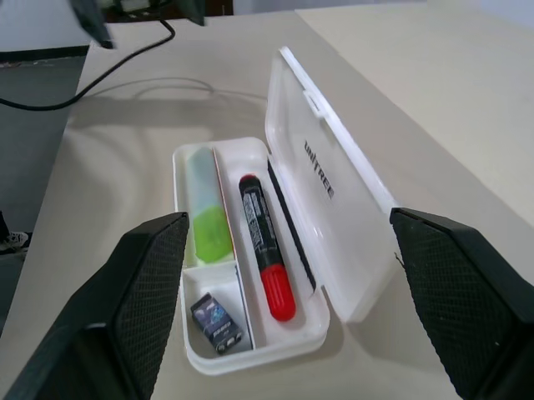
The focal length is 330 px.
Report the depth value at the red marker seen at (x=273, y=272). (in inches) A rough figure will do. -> Close to 8 inches.
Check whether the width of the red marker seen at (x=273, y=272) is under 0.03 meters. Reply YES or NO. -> YES
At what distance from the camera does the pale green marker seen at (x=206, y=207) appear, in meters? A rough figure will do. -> Somewhere near 0.25 meters.
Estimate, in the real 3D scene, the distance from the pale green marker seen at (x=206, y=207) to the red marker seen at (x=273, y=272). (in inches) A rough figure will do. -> Close to 3 inches.
